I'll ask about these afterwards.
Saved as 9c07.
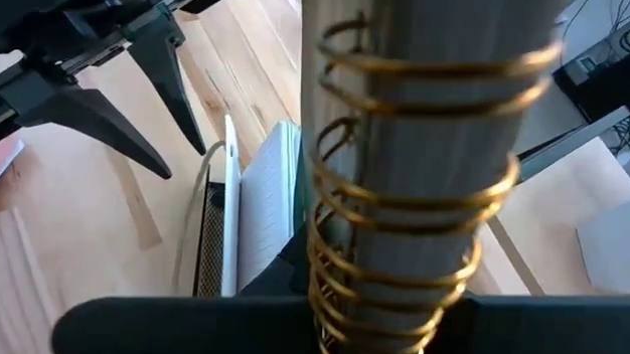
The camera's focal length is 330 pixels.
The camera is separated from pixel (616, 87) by 193.6 centimetres.
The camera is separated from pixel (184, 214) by 32.1 centimetres.
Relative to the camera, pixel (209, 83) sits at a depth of 38.5 centimetres.
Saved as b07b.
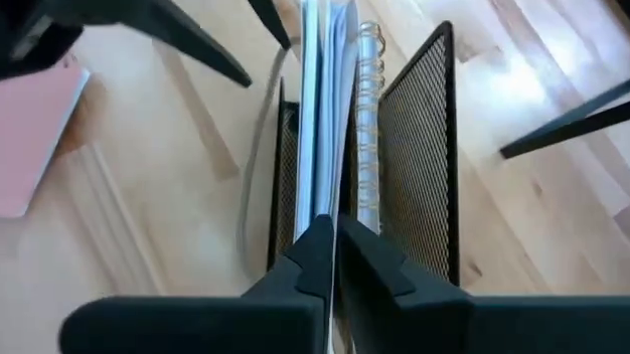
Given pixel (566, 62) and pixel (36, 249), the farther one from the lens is pixel (566, 62).
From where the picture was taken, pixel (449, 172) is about 15.2 centimetres away.
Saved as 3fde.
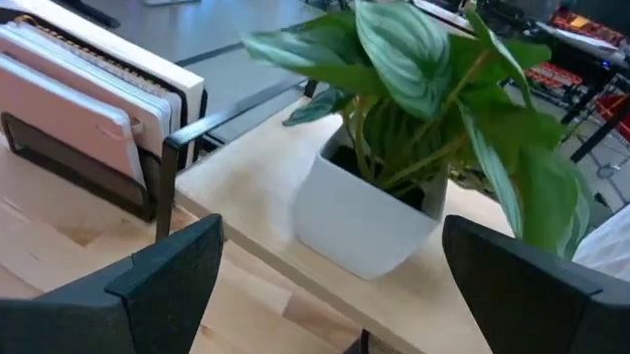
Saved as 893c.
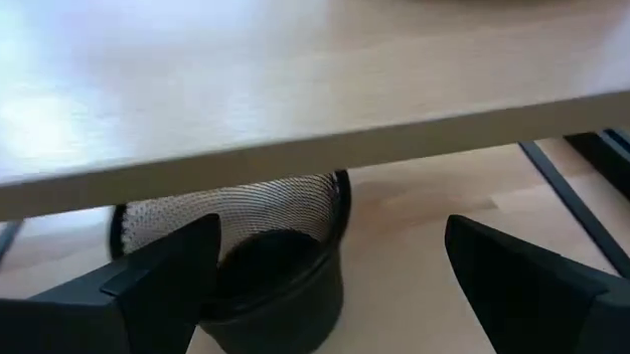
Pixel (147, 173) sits 7.0 centimetres from the camera.
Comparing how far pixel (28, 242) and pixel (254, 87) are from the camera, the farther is pixel (28, 242).
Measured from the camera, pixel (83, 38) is 10.7 centimetres away.
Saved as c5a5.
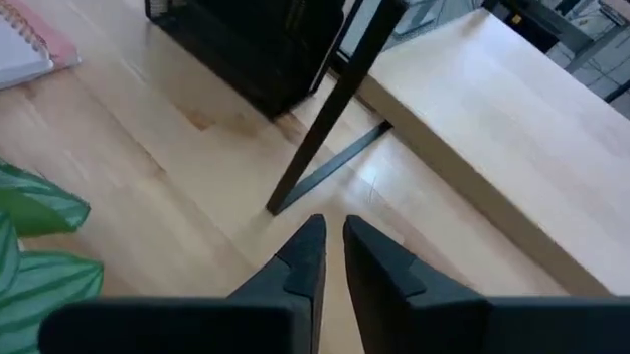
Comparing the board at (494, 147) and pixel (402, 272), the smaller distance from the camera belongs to pixel (402, 272).
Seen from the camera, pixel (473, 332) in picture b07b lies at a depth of 3.5 centimetres.
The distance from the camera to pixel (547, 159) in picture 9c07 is 29.2 centimetres.
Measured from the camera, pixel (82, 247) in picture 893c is 22.9 centimetres away.
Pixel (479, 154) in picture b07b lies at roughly 30.0 centimetres from the camera.
